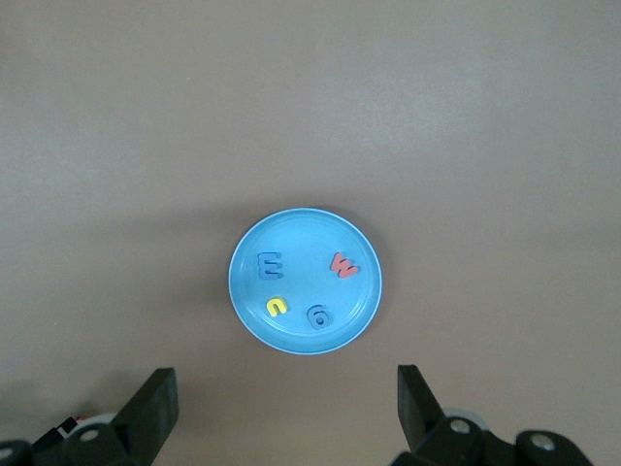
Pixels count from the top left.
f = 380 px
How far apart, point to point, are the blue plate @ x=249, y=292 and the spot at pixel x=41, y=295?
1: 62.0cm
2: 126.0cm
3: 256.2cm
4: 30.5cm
4
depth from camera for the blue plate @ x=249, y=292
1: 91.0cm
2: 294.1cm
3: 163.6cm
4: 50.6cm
4
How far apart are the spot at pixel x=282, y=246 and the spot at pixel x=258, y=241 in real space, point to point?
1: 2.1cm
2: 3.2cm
2
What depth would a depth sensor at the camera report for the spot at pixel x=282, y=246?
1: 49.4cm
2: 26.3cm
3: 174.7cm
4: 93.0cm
1
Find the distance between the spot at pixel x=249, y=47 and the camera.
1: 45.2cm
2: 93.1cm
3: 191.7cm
1
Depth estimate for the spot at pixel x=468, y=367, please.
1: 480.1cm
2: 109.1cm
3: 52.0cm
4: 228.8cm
3
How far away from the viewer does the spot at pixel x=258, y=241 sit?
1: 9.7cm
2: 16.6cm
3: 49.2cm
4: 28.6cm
3
